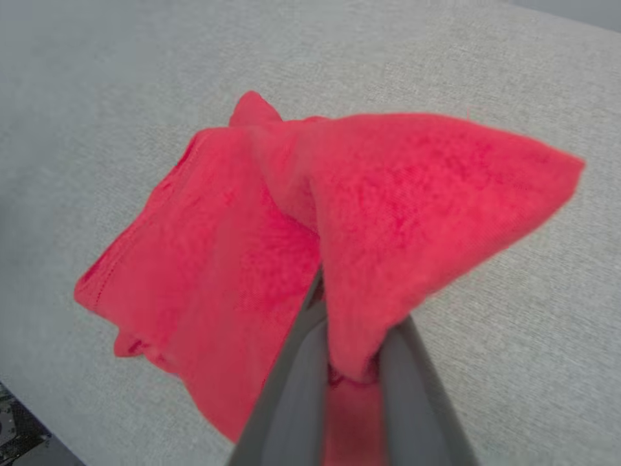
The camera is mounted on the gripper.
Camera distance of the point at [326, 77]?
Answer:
10.1 in
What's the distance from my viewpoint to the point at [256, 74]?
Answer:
10.7 in
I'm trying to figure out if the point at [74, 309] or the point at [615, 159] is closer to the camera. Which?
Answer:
The point at [615, 159]
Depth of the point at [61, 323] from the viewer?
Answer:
9.9 in
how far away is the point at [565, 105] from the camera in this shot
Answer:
8.4 in
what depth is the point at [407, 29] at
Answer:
10.5 in
